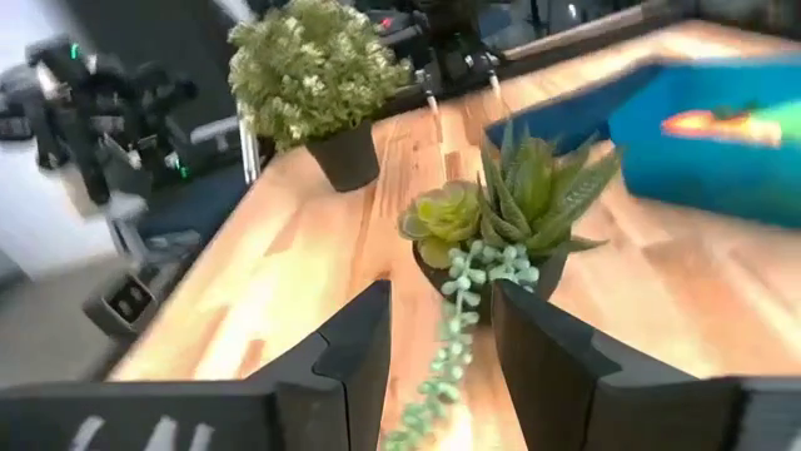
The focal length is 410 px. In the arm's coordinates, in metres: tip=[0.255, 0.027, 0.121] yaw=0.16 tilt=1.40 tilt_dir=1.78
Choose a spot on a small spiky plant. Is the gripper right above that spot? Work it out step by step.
Small spiky plant: at (508, 206)
Spot straight below the gripper: below the image
Error right in the image ≈ 0.031 m
Error up in the image ≈ 0.104 m
Image right, in the arm's axes = (cos(yaw), sin(yaw)) = (cos(0.16), sin(0.16)) = (0.987, 0.159)
Image up, in the arm's axes = (-sin(yaw), cos(yaw)) = (-0.159, 0.987)
Move = error right × image right + error up × image up = 0.031 × (0.987, 0.159) + 0.104 × (-0.159, 0.987) = (0.014, 0.108) m
Goal = tip + move = (0.255, 0.027) + (0.014, 0.108) = (0.269, 0.135) m
Distance to move = √(0.014² + 0.108²) = 0.109 m
Lined up (within 0.02 m)? 0.109 ≥ 0.02, so no
